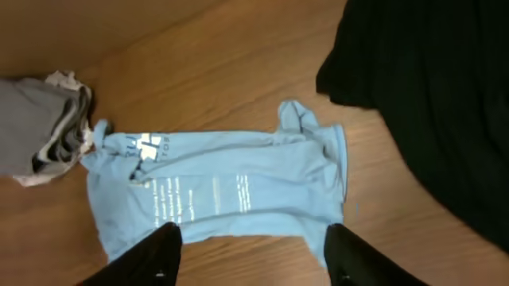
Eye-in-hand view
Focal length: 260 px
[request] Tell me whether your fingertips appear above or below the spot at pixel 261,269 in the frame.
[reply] above
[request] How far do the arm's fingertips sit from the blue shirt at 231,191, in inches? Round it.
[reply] 17 inches
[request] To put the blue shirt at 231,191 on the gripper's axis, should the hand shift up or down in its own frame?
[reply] down
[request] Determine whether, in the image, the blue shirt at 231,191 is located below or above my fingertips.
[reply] above
